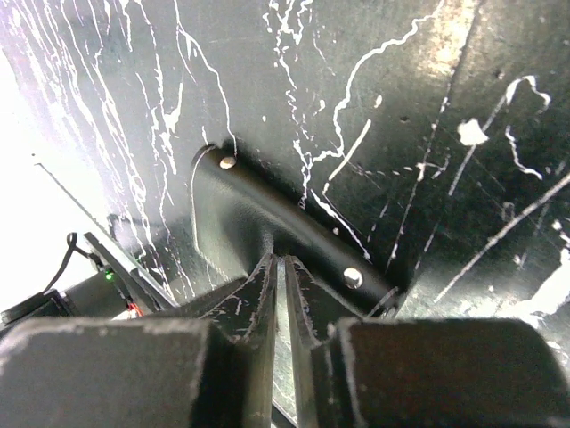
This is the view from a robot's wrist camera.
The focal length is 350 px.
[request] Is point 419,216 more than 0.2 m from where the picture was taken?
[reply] No.
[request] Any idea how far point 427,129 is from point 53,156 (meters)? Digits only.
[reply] 0.490
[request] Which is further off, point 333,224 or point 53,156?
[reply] point 53,156
